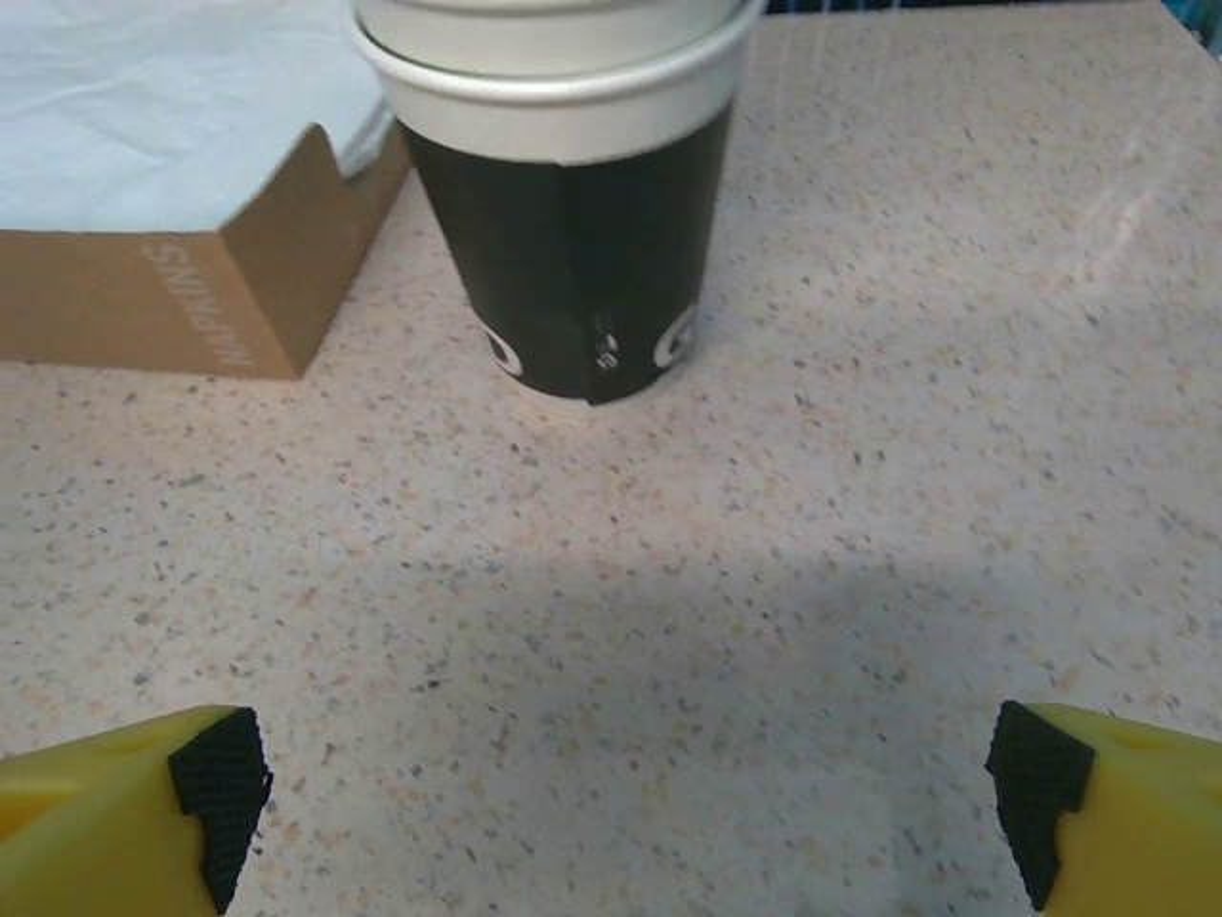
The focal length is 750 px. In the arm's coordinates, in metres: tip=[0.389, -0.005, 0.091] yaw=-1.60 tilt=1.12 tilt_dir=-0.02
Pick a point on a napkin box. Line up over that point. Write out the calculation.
Napkin box: pixel (172, 287)
Going straight down, the gripper lands at: (636, 865)
Gap right in the picture ≈ -0.130 m
Gap up in the picture ≈ 0.143 m
Picture right, in the arm's axes = (cos(yaw), sin(yaw)) = (cos(-1.60), sin(-1.60)) = (-0.029, -1.000)
Picture up, in the arm's axes = (-sin(yaw), cos(yaw)) = (1.000, -0.029)
Move = gap right × picture right + gap up × picture up = -0.130 × (-0.029, -1.000) + 0.143 × (1.000, -0.029) = (0.147, 0.126) m
Goal = tip + move = (0.389, -0.005) + (0.147, 0.126) = (0.536, 0.121) m
Distance to move = √(0.147² + 0.126²) = 0.194 m
Lined up to begin with (within 0.02 m)? 0.194 ≥ 0.02, so no
